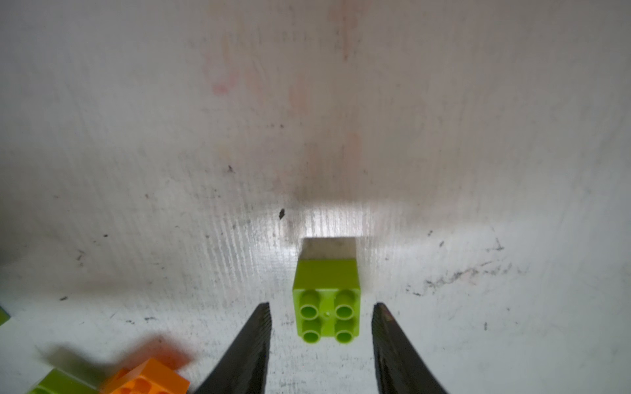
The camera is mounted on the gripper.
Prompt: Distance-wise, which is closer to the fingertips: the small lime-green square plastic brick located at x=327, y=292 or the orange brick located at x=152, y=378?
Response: The small lime-green square plastic brick

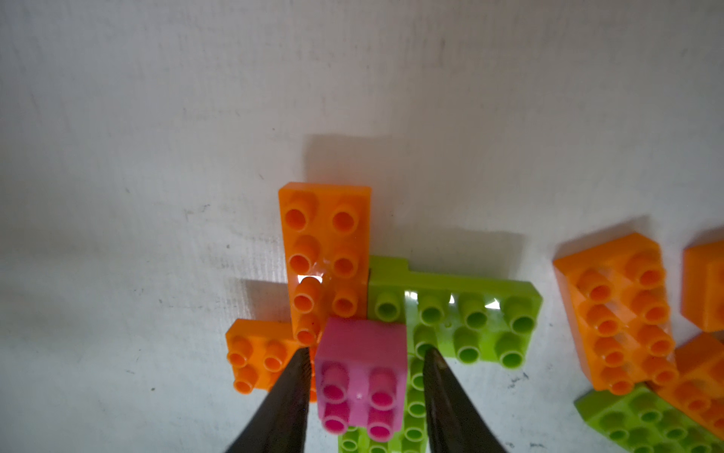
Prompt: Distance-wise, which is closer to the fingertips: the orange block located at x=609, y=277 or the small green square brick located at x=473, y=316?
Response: The small green square brick

